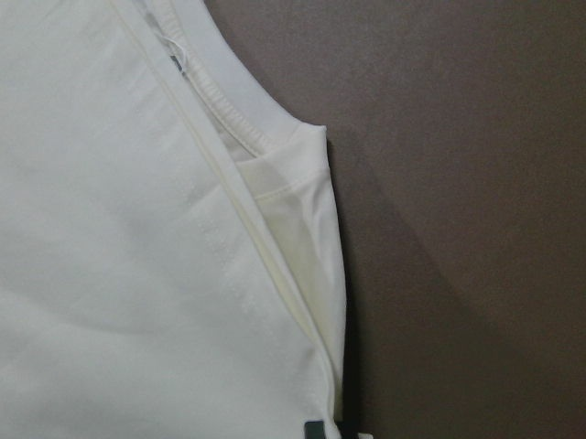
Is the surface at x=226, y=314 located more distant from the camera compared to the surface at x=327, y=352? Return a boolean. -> true
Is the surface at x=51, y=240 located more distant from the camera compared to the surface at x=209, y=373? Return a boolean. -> true
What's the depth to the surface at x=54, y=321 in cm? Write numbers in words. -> twenty-three centimetres
